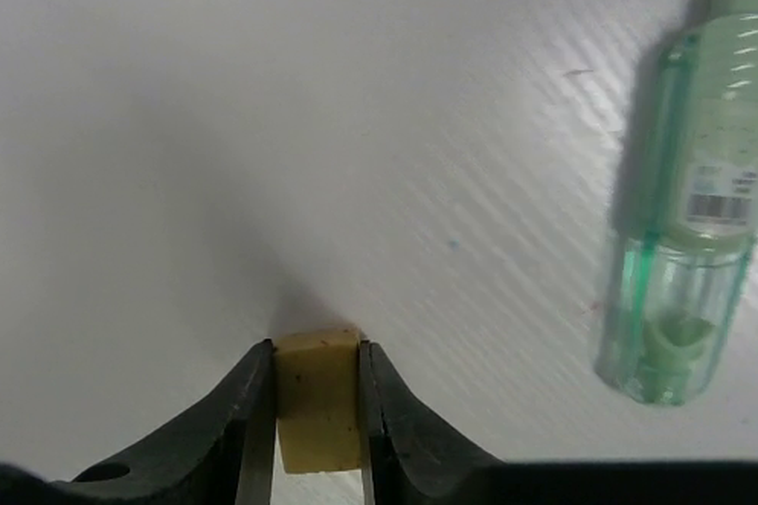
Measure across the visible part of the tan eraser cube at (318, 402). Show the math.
Physical size ≈ 3.3 cm
Opposite edges: (317, 332), (319, 472)
Size in pixels = √((319 - 317)² + (472 - 332)²) = 140 px
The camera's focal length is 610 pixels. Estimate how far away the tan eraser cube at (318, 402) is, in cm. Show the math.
Depth = focal length · physical size / size in pixels = 610 · 3.3 / 140 = 14.4 cm
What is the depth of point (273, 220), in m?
0.14
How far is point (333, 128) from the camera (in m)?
0.14
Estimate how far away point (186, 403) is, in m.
0.16
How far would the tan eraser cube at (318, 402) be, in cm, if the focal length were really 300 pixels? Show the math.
Depth = focal length · physical size / size in pixels = 300 · 3.3 / 140 = 7.1 cm
